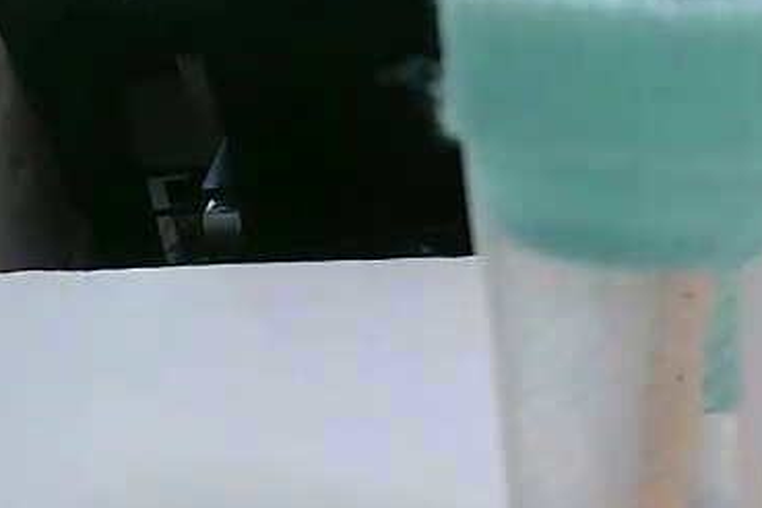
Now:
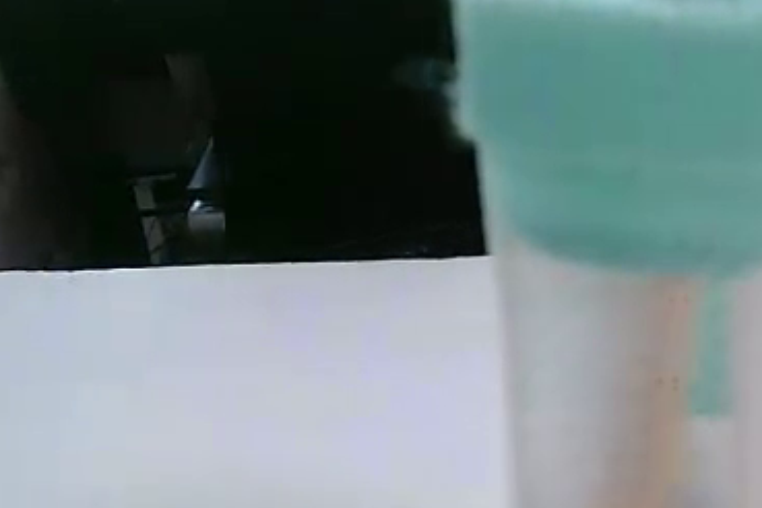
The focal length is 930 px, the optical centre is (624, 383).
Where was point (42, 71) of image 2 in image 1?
[54, 71]
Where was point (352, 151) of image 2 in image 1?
[363, 150]
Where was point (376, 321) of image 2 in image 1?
[389, 319]
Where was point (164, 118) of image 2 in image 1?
[175, 118]
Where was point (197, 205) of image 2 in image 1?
[211, 205]
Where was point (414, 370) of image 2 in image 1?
[427, 368]
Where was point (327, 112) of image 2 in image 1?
[338, 111]
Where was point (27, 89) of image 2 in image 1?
[40, 90]
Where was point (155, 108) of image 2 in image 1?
[167, 108]
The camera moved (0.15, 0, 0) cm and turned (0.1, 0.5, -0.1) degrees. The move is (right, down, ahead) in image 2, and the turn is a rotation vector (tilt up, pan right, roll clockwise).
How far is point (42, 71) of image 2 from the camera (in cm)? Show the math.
Match in image 1: (54, 71)
Lens distortion: small
Corrected for the turn = (54, 71) rotated by (-0.1, -0.5, 0.1) degrees = (44, 70)
Shift in x = 44 - 42 = 2 px, too small to triangulate
Depth ≈ 130.3 cm
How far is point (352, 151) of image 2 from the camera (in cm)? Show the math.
Match in image 1: (363, 150)
Lens distortion: small
Corrected for the turn = (363, 150) rotated by (-0.1, -0.5, 0.1) degrees = (355, 151)
Shift in x = 355 - 352 = 3 px, too small to triangulate
Depth ≈ 66.4 cm
